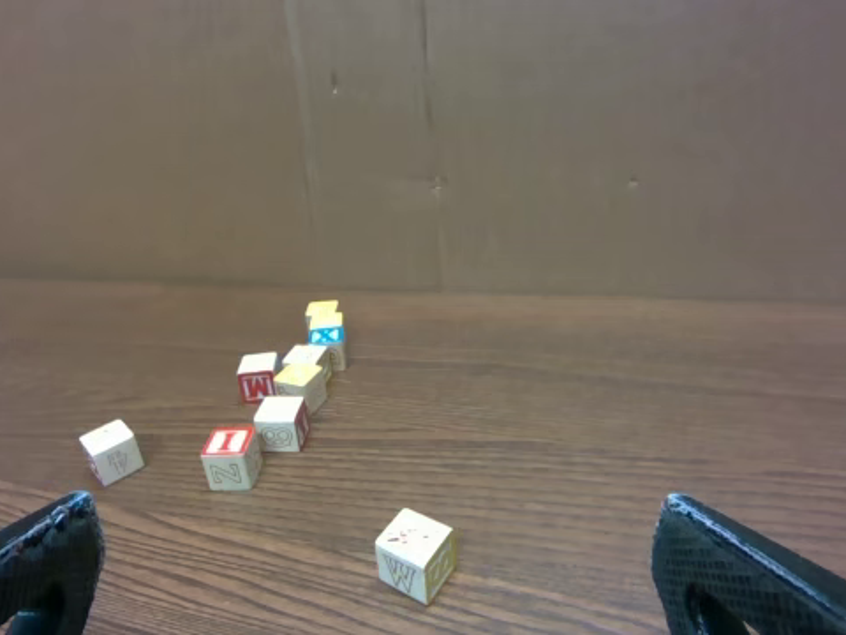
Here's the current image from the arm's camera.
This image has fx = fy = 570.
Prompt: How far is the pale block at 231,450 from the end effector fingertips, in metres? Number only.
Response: 0.300

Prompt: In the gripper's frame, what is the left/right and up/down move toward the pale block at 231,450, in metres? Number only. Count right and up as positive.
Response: [-0.095, -0.165]

